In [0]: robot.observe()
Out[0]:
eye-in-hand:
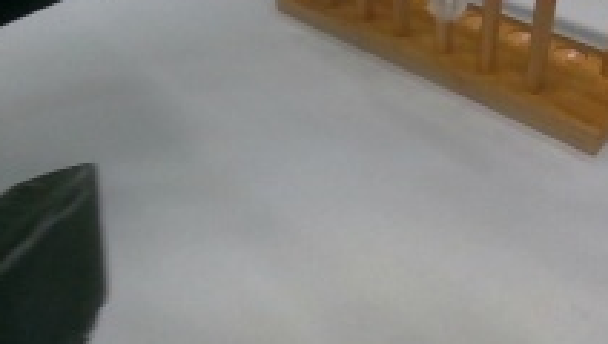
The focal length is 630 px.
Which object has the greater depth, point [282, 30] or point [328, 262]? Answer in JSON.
{"result": "point [282, 30]"}

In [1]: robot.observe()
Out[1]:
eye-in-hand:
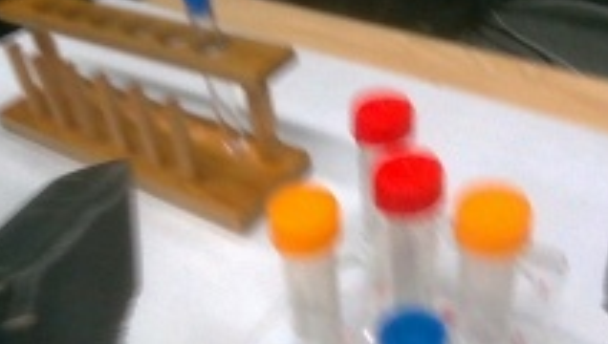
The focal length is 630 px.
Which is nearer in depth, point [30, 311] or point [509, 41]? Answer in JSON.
{"result": "point [30, 311]"}

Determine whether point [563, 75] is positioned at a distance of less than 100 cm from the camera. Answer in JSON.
{"result": true}

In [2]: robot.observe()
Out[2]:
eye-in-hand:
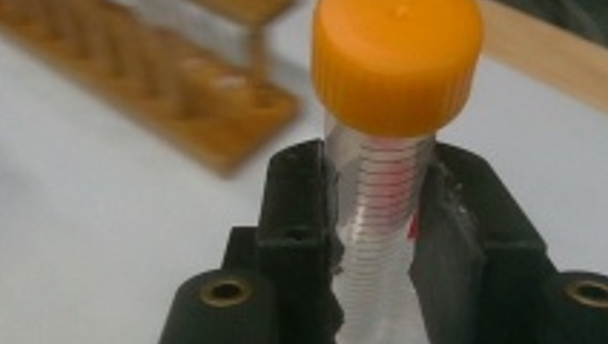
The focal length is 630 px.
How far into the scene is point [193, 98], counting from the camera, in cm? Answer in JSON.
{"result_cm": 36.2}

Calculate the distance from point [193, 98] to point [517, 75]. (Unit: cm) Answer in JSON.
{"result_cm": 20.8}

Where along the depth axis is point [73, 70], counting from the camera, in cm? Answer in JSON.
{"result_cm": 38.0}

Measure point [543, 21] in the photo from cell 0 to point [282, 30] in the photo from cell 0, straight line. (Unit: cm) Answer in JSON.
{"result_cm": 18.7}

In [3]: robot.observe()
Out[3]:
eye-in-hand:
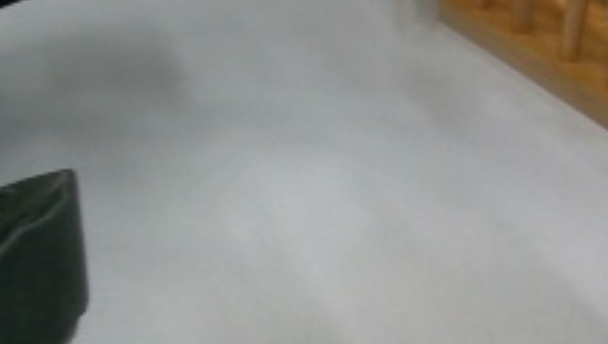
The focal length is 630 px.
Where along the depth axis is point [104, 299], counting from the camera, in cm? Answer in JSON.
{"result_cm": 26.0}

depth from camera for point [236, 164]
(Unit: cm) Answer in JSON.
{"result_cm": 30.4}

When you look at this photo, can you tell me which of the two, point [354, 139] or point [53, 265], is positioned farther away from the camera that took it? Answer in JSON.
{"result": "point [354, 139]"}

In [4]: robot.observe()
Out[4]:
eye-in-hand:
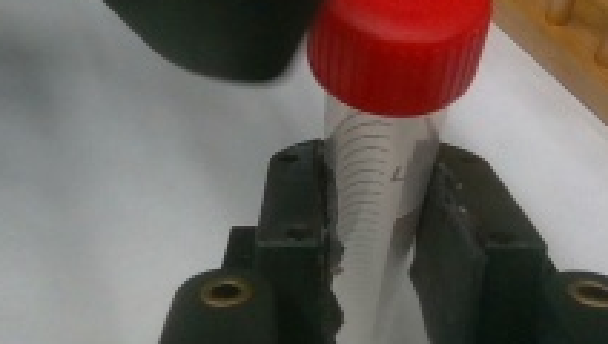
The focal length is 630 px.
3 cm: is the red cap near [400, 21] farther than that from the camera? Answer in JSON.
{"result": true}

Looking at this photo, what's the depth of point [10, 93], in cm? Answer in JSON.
{"result_cm": 26.7}

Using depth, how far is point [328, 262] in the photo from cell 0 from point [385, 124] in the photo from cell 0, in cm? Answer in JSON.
{"result_cm": 9.9}

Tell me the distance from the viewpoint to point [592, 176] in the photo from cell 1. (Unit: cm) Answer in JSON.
{"result_cm": 35.8}

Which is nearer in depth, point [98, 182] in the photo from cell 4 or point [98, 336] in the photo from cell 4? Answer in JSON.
{"result": "point [98, 336] in the photo from cell 4"}

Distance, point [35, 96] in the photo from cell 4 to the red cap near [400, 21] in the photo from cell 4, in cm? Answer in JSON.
{"result_cm": 24.3}

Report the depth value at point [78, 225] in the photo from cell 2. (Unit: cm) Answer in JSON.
{"result_cm": 31.7}

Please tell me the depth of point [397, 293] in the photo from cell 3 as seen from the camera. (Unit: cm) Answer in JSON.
{"result_cm": 24.3}

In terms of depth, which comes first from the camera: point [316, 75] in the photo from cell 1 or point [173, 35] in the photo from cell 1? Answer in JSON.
{"result": "point [173, 35] in the photo from cell 1"}

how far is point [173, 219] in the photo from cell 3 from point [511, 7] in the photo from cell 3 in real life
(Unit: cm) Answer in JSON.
{"result_cm": 21.1}

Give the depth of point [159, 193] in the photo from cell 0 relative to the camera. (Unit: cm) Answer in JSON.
{"result_cm": 33.0}

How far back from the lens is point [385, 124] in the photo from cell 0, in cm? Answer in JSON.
{"result_cm": 35.0}

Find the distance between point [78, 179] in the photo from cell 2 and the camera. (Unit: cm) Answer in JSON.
{"result_cm": 33.9}

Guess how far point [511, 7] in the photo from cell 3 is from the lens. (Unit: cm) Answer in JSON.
{"result_cm": 33.5}

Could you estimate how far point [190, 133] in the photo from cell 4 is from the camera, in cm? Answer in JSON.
{"result_cm": 25.3}

